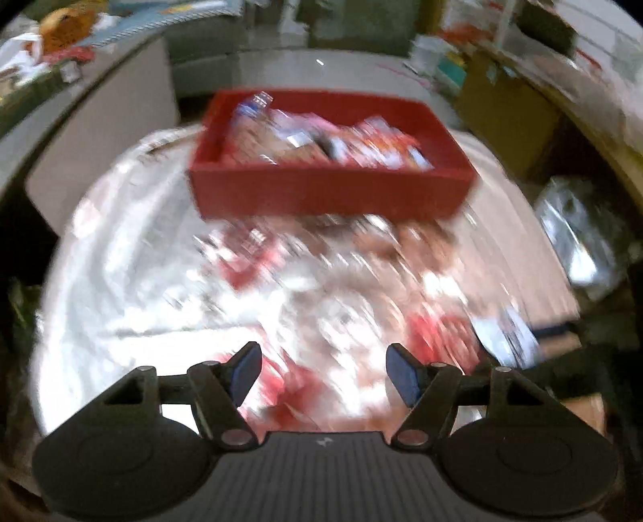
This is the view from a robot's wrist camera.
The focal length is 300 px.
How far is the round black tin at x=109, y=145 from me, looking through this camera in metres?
Round black tin not found

Locate a silvery bag with one point.
x=579, y=237

Give a pixel on the red box, and its distance along the optical axis in metres.
x=330, y=189, 0.263m

